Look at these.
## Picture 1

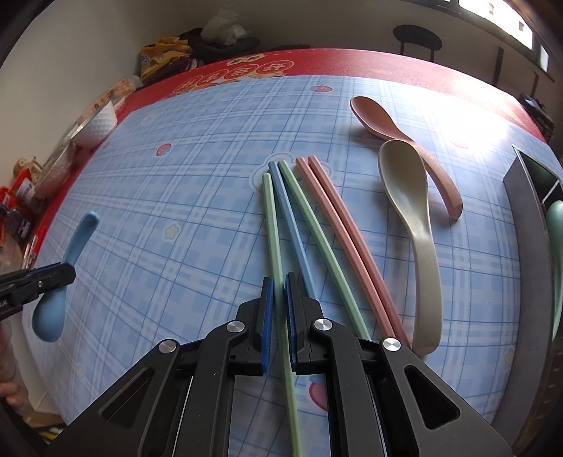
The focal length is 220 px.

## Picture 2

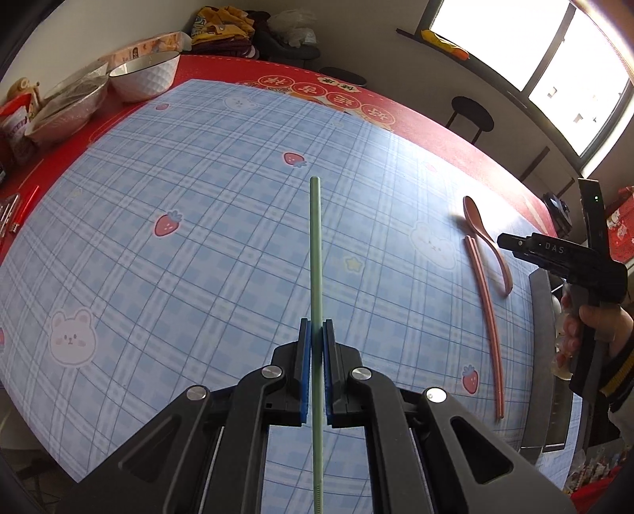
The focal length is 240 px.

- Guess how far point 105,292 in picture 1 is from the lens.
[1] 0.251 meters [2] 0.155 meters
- 2
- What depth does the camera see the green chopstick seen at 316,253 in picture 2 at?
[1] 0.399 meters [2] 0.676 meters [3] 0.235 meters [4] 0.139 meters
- 4
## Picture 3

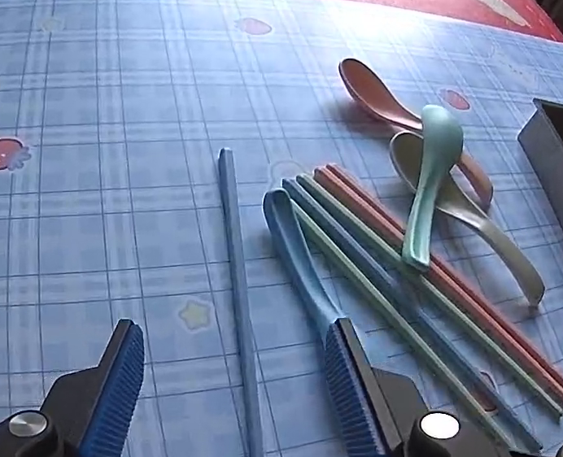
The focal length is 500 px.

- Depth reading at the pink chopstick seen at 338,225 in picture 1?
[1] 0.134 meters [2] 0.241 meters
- 1
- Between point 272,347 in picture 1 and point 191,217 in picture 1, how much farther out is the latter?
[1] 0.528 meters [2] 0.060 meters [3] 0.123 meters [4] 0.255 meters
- 2
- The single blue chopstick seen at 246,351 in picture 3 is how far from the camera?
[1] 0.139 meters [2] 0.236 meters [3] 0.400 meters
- 2
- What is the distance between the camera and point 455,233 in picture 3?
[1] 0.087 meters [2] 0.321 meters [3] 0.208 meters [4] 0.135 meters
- 2
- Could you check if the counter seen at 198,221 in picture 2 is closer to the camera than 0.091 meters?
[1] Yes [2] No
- 2
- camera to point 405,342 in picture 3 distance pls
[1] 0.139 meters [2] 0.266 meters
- 2
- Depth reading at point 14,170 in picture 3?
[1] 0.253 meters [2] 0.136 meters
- 1
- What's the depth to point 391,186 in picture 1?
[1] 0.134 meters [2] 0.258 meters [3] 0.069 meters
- 1
